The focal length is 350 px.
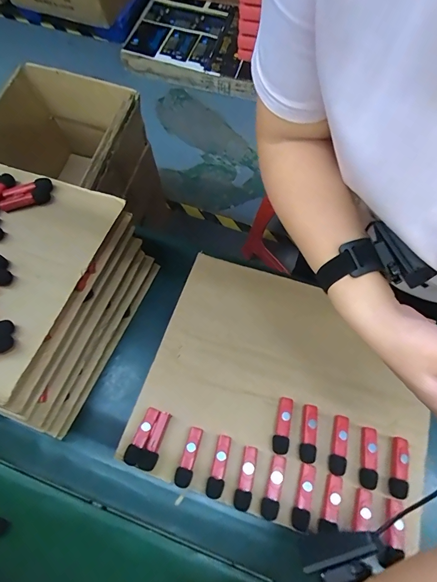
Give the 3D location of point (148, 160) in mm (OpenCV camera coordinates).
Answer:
(-207, -384, 1028)

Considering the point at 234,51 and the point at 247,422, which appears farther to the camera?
the point at 234,51

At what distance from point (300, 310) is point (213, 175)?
3.919 feet

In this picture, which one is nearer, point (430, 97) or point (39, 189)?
point (430, 97)

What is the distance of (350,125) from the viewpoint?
261 millimetres

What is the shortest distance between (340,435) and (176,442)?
0.20m

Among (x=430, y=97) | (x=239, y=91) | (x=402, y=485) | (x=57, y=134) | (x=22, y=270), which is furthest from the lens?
(x=239, y=91)

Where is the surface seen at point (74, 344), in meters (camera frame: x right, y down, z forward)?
(-0.192, 0.071, 0.463)

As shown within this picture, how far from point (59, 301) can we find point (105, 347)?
0.395 ft

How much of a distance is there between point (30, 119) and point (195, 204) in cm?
67.9

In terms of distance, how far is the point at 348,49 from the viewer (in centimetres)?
22.7

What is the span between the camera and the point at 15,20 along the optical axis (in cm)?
169.8

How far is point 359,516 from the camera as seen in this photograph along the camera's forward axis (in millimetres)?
382

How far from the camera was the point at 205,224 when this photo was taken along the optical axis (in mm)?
1446

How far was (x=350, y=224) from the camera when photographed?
1.090ft

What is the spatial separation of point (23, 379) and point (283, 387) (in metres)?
0.31

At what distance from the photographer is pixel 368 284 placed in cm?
31.3

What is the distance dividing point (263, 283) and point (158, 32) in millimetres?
1687

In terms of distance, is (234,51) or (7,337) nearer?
(7,337)

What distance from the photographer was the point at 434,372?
27.2 centimetres

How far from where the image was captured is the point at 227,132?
1559mm

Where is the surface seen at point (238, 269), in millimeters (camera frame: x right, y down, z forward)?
(30, -32, 517)

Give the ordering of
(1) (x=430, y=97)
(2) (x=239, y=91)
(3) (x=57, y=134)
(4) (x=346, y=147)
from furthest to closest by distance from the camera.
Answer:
1. (2) (x=239, y=91)
2. (3) (x=57, y=134)
3. (4) (x=346, y=147)
4. (1) (x=430, y=97)
